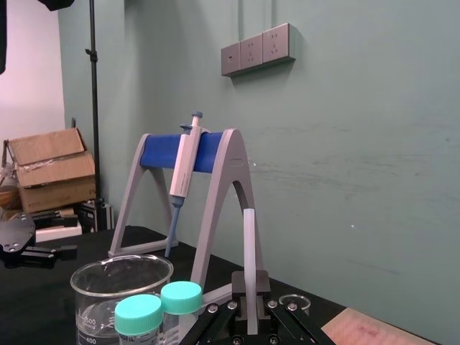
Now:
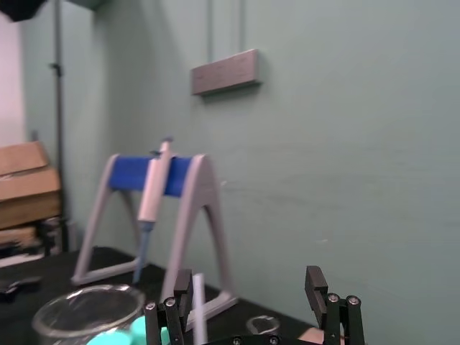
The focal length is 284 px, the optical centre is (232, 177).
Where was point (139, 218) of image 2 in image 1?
[170, 193]
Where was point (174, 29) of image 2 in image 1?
[203, 9]
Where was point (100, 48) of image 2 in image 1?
[132, 34]
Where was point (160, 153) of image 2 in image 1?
[190, 128]
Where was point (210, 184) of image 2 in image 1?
[241, 159]
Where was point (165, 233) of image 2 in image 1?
[195, 215]
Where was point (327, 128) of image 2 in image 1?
[365, 104]
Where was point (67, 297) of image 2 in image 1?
[102, 263]
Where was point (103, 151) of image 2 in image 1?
[135, 136]
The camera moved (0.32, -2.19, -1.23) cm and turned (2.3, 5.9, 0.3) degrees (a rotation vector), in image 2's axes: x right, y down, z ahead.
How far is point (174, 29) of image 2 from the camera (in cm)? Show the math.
Match in image 1: (203, 9)
Lens distortion: small
Without the rotation = (203, 9) rotated by (-2.3, -5.9, -0.3) degrees = (173, 22)
Shift in y = 22 - 29 = -7 px, too small to triangulate
Depth by eye ~ 103.6 cm
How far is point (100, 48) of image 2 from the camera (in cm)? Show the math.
Match in image 1: (132, 34)
Lens distortion: small
Without the rotation = (132, 34) rotated by (-2.3, -5.9, -0.3) degrees = (99, 43)
Shift in y = 43 - 48 = -5 px, too small to triangulate
Depth by eye ~ 140.7 cm
